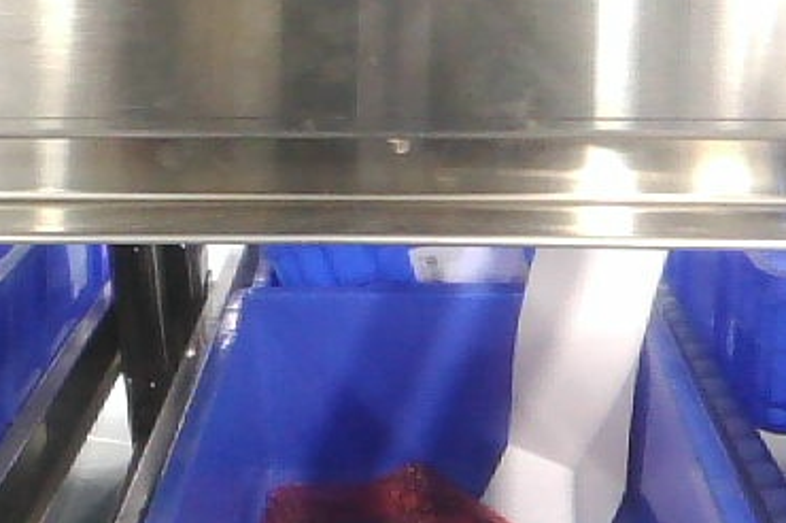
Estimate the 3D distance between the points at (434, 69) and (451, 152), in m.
0.044
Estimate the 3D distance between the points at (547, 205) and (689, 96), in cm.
5.8
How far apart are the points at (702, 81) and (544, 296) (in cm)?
62.1
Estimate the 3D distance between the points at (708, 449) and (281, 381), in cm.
37.9
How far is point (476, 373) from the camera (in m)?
0.891
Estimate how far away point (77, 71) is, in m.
0.272
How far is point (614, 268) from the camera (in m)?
0.836
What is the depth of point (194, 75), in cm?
27.2
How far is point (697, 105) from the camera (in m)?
0.269
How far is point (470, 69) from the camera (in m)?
0.269
